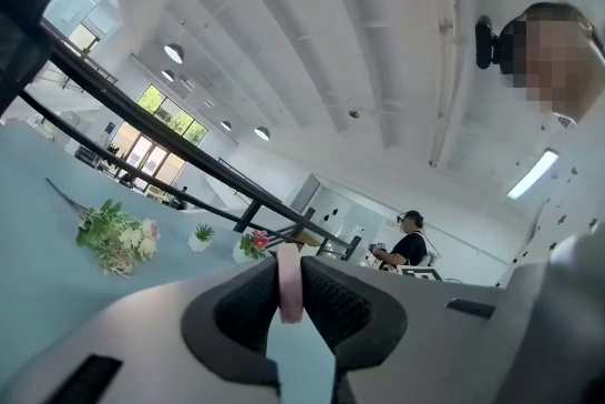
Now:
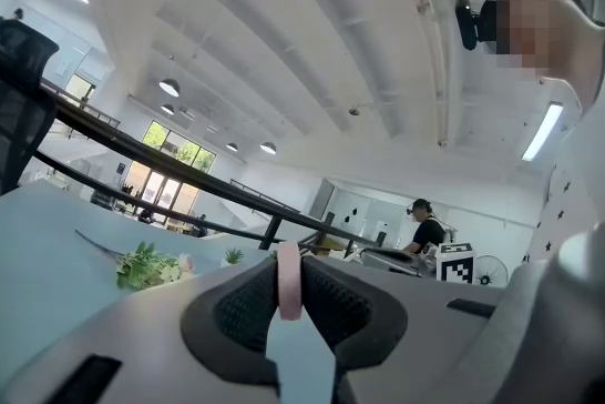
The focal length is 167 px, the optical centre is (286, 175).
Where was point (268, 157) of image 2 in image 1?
[260, 142]
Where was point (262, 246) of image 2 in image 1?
[236, 229]
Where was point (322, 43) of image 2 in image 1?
[338, 40]
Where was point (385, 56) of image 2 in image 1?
[396, 65]
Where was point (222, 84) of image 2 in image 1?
[228, 60]
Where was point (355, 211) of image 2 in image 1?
[335, 211]
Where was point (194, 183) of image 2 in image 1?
[182, 155]
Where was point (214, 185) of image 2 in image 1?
[202, 160]
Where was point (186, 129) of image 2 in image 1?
[183, 98]
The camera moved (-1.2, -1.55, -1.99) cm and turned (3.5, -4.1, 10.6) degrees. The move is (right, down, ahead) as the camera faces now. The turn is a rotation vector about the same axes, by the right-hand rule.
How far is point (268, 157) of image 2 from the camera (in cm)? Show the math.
Same point in image 1: (260, 142)
Lens distortion: small
With the camera's turn undone = (260, 142) rotated by (-3.5, 4.1, -10.6) degrees = (268, 157)
Disparity in x = 268 − 268 = 0 px, too small to triangulate
Depth ≈ 673.5 cm
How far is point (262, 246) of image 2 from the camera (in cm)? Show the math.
Same point in image 1: (236, 229)
Lens distortion: small
With the camera's turn undone = (236, 229) rotated by (-3.5, 4.1, -10.6) degrees = (259, 247)
Disparity in x = 259 − 262 = -3 px, too small to triangulate
Depth ≈ 102.4 cm
